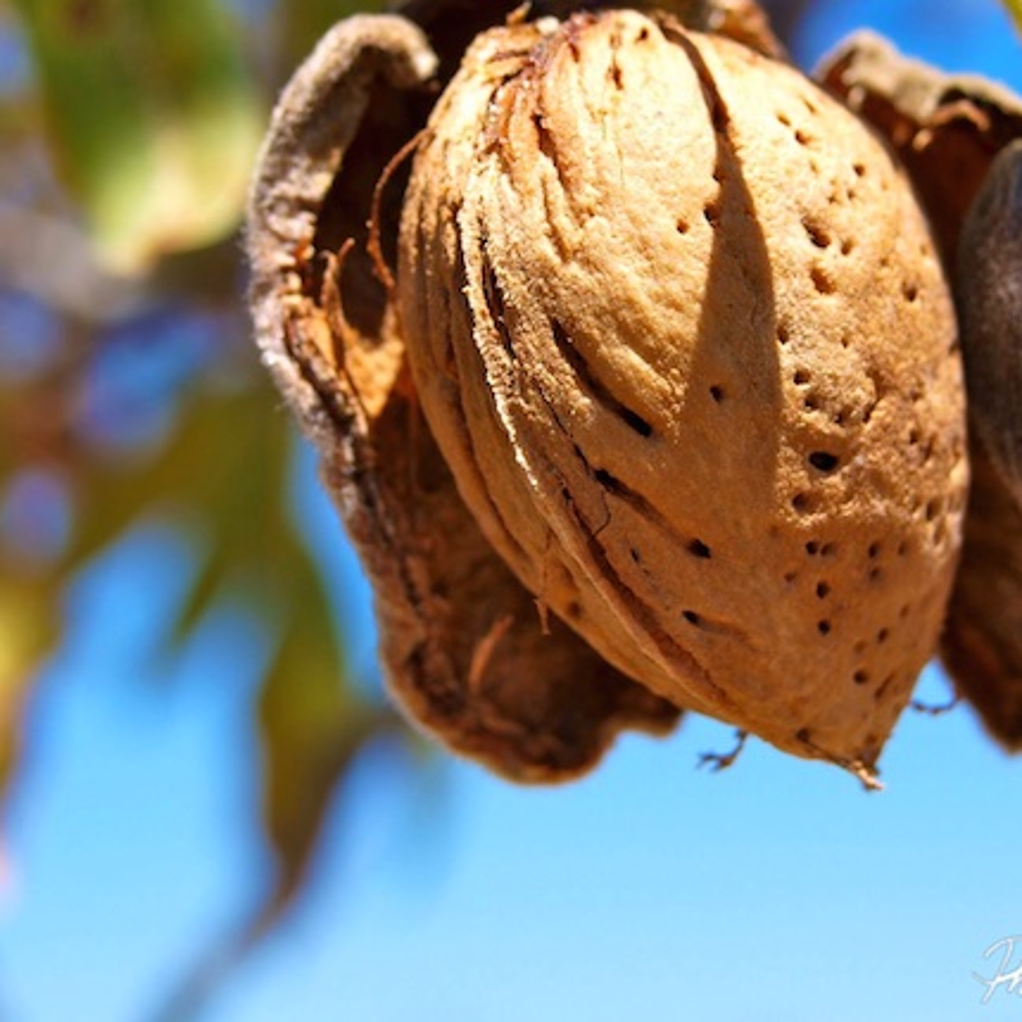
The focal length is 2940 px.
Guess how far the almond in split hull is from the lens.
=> Around 11.7 cm.
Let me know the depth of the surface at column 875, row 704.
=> 12.4 cm or so.
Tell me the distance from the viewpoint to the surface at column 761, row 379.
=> About 11.8 cm from the camera.
